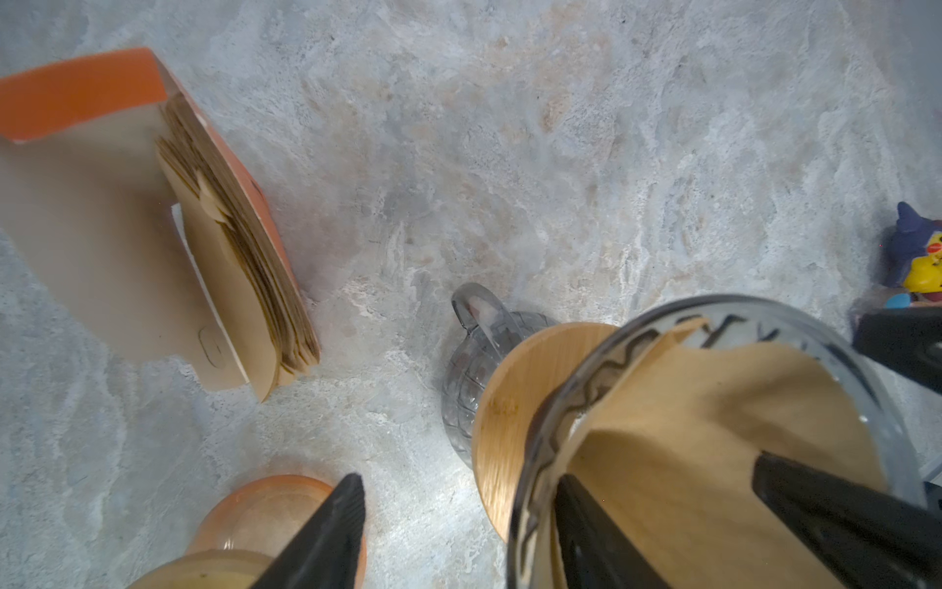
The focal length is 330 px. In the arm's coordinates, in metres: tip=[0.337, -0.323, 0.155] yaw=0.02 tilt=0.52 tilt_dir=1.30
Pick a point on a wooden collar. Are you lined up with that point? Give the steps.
Wooden collar: at (509, 408)
Where the gripper would land: (428, 384)
Gap right in the image ≈ 0.026 m
Gap up in the image ≈ 0.011 m, after correcting for the viewing angle (in raw pixels, the point is below the landing spot)
Image right, in the arm's axes = (cos(yaw), sin(yaw)) = (cos(0.02), sin(0.02)) = (1.000, 0.020)
Image up, in the arm's axes = (-sin(yaw), cos(yaw)) = (-0.020, 1.000)
Move = gap right × image right + gap up × image up = 0.026 × (1.000, 0.020) + 0.011 × (-0.020, 1.000) = (0.026, 0.012) m
Goal = tip + move = (0.337, -0.323) + (0.026, 0.012) = (0.363, -0.311) m
Distance to move = √(0.026² + 0.012²) = 0.029 m
Lined up (within 0.02 m)? 0.029 ≥ 0.02, so no
